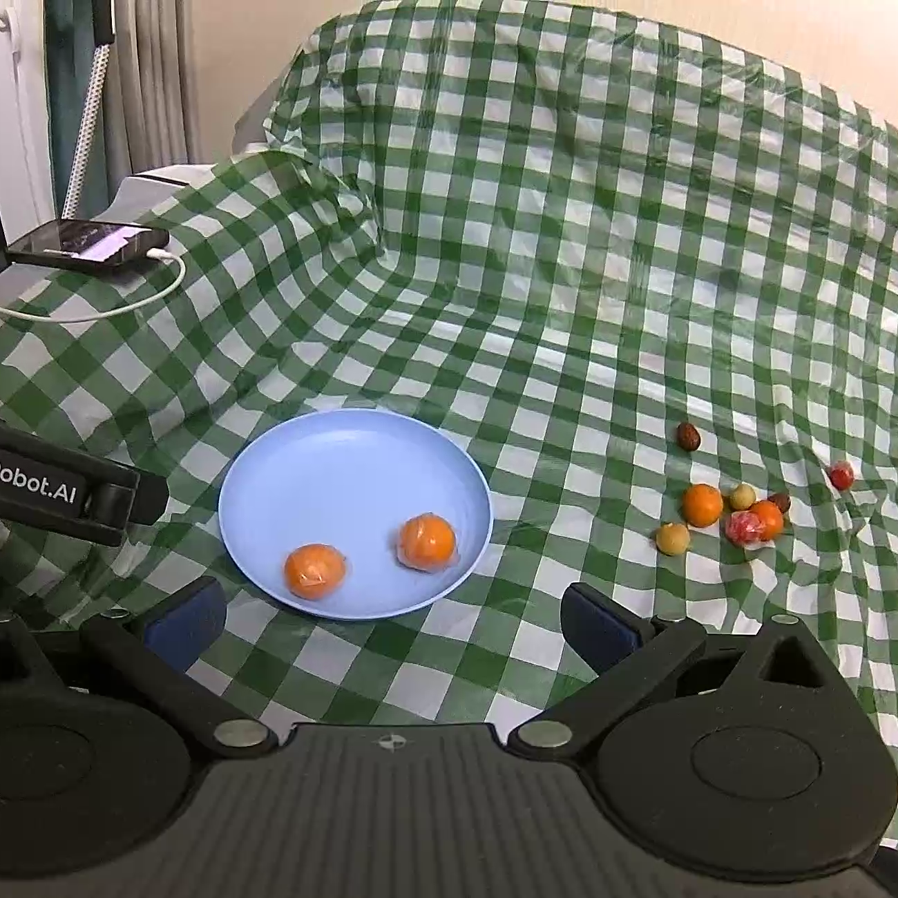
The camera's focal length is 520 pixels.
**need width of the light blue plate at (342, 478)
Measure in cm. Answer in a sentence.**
Measured across, the light blue plate at (342, 478) comes to 20.0 cm.

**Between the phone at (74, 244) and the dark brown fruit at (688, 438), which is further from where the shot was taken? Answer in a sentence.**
Of the dark brown fruit at (688, 438) and the phone at (74, 244), the one with the larger depth is the dark brown fruit.

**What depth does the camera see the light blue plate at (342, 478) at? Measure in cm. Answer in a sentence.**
From the viewpoint of this photo, the light blue plate at (342, 478) is 41.6 cm away.

